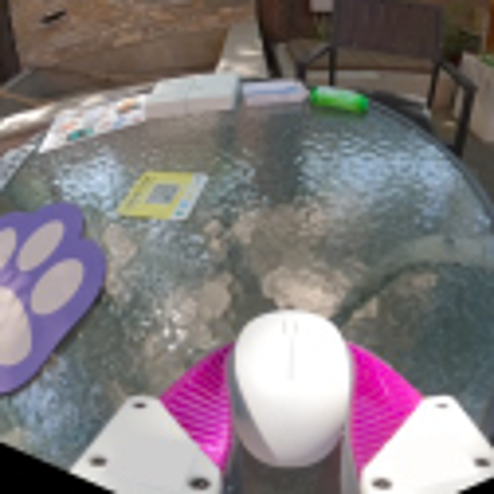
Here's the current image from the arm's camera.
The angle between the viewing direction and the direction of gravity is 44°.
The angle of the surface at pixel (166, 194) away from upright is 90°.
